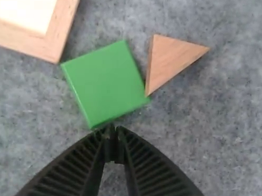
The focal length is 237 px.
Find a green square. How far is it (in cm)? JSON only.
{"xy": [105, 83], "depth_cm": 11.9}
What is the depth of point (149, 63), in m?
0.126
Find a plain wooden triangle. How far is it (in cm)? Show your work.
Location: (168, 56)
Edge pixels: (151, 36), (178, 73)
Size in pixels = √((178 - 151)² + (73 - 36)²) = 46 px
Real size ≈ 2.4 cm
Depth = focal length · real size / size in pixels = 237 · 2.4 / 46 = 12.4 cm
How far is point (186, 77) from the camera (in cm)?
13.7
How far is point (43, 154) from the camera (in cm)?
12.2
